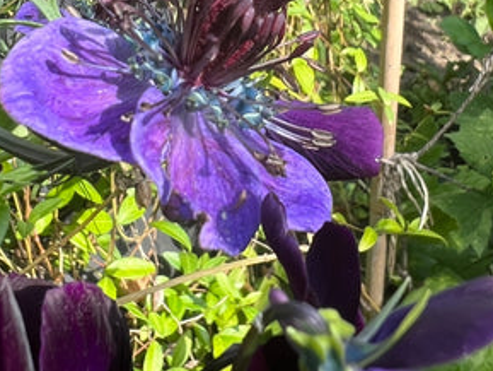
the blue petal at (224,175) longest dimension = 1.2 inches
